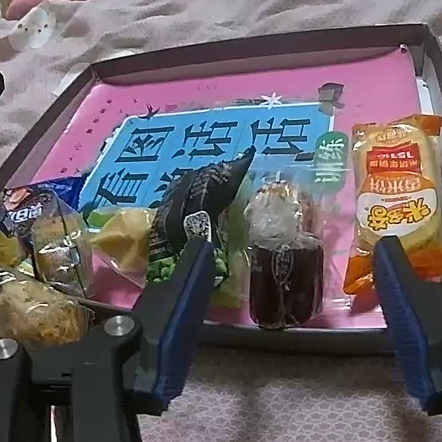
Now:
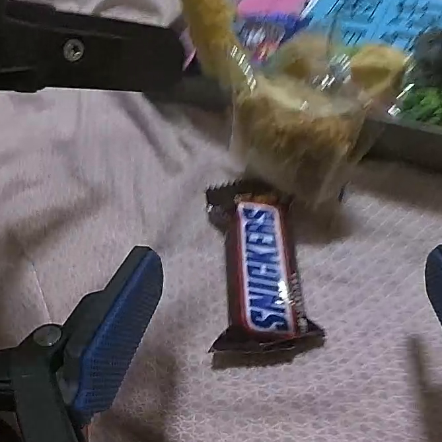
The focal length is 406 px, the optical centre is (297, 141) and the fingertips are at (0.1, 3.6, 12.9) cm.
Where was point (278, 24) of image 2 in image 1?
[59, 189]
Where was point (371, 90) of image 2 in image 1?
[123, 261]
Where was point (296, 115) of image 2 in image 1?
[26, 320]
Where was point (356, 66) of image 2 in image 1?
[104, 239]
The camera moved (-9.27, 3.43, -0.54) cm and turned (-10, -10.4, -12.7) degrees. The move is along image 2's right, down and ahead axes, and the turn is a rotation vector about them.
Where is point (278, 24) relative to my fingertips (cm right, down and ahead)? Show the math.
Match in image 1: (59, 189)
Lens distortion: too large to triangulate
Estimated depth ≈ 23.9 cm
Right of the camera ≈ -1.1 cm
Down from the camera ≈ -7.1 cm
Offset = (right, down, depth) − fingertips = (-1.1, -7.1, 23.9) − (0.1, 3.6, 12.9) = (-1.2, -10.7, 11.0) cm
Would closing now pinch that exact spot? no
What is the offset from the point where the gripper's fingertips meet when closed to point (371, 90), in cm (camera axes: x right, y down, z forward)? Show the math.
Match in image 1: (123, 261)
Lens distortion: too large to triangulate
Estimated depth ≈ 19.2 cm
Right of the camera = (x − centre x) × depth ÷ focal length = (371 − 297) × 19.2 ÷ 406 = 3.5 cm
Down from the camera = (y − centre y) × depth ÷ focal length = (90 − 141) × 19.2 ÷ 406 = -2.4 cm
Offset = (right, down, depth) − fingertips = (3.5, -2.4, 19.2) − (0.1, 3.6, 12.9) = (3.4, -6.0, 6.3) cm
Would closing now pinch that exact spot? no
